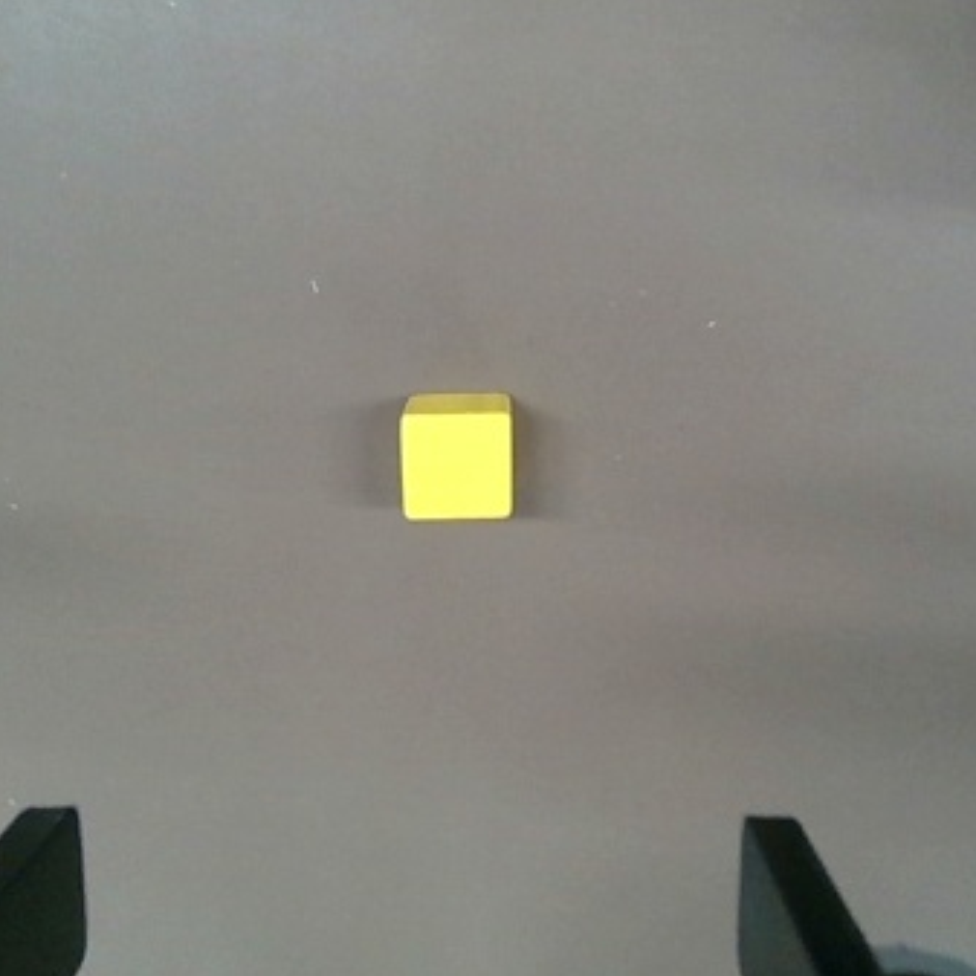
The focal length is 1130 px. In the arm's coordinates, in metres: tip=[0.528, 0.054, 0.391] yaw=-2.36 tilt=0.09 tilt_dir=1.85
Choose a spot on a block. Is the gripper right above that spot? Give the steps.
Block: pixel (456, 459)
Going straight down, the gripper lands at: (499, 416)
Error right in the picture ≈ -0.019 m
Error up in the picture ≈ -0.019 m
Picture right, in the arm's axes = (cos(yaw), sin(yaw)) = (cos(-2.36), sin(-2.36)) = (-0.710, -0.704)
Picture up, in the arm's axes = (-sin(yaw), cos(yaw)) = (0.704, -0.710)
Move = error right × picture right + error up × picture up = -0.019 × (-0.710, -0.704) + (-0.019) × (0.704, -0.710) = (0.000, 0.027) m
Goal = tip + move = (0.528, 0.054) + (0.000, 0.027) = (0.528, 0.081) m
Length of the move = √(0.000² + 0.027²) = 0.027 m
Lined up (within 0.02 m)? 0.027 ≥ 0.02, so no
